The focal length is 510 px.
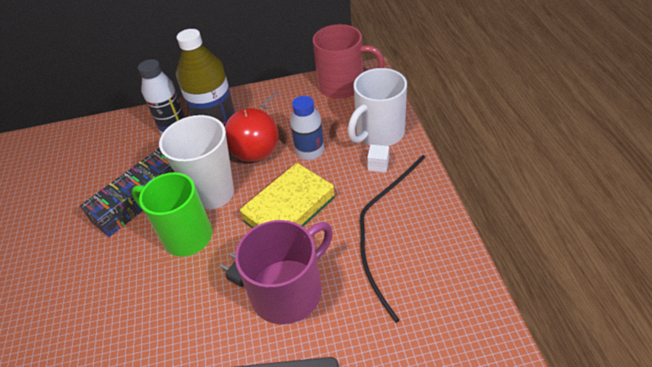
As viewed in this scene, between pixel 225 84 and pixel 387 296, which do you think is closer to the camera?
pixel 387 296

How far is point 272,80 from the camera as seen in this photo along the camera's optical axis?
2.950 feet

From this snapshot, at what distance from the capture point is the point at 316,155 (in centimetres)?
75.9

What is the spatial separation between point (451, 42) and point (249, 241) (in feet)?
6.022

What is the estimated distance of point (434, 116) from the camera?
6.164 feet

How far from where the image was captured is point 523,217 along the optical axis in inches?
60.86

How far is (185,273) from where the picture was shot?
64.6 centimetres

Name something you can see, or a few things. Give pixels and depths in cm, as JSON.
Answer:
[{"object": "bottle", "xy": [203, 79], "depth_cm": 69.8}, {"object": "mug", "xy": [378, 113], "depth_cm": 71.9}, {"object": "cup", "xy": [204, 167], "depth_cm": 64.1}]

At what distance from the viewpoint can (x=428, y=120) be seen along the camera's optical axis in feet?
6.122

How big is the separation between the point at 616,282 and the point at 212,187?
119.6 cm

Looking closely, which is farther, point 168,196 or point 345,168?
point 345,168

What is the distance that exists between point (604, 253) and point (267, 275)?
46.55 inches

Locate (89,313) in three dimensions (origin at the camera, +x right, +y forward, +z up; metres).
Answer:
(-0.286, 0.619, -0.157)

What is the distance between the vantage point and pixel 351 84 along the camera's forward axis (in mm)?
834

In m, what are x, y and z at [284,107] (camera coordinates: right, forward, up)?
(-0.068, 0.847, 0.126)

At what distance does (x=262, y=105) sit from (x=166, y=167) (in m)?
0.205

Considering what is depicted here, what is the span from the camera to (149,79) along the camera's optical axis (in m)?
0.740

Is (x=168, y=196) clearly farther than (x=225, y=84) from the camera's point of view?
No
